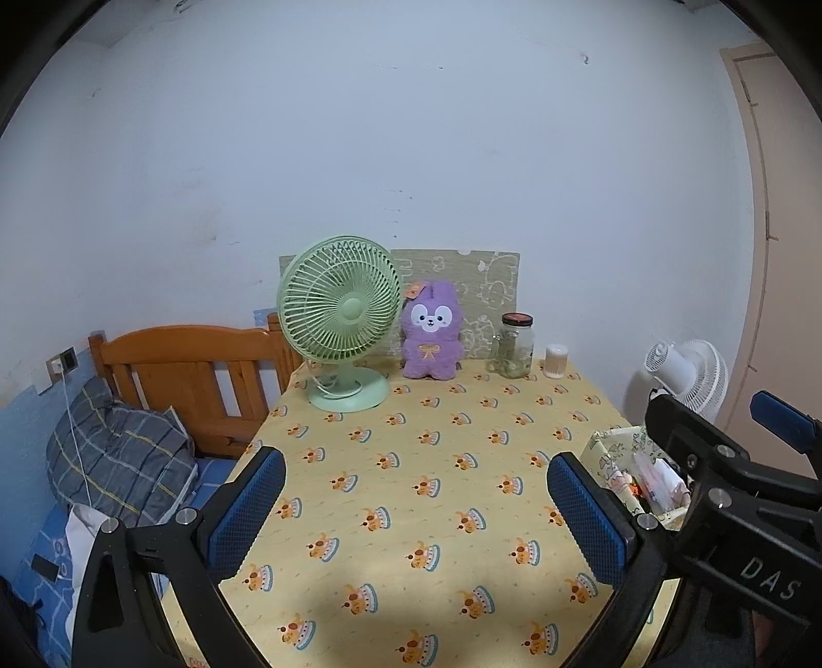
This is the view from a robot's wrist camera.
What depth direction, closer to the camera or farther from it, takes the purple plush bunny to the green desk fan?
Closer.
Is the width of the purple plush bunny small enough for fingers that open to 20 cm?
Yes.
